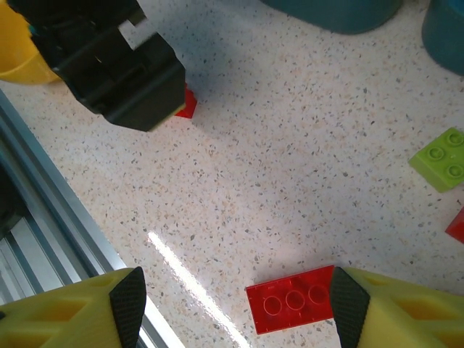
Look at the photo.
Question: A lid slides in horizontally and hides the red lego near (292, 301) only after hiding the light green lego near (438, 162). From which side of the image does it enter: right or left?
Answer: right

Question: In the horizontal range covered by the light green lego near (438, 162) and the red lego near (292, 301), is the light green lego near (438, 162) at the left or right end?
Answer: right

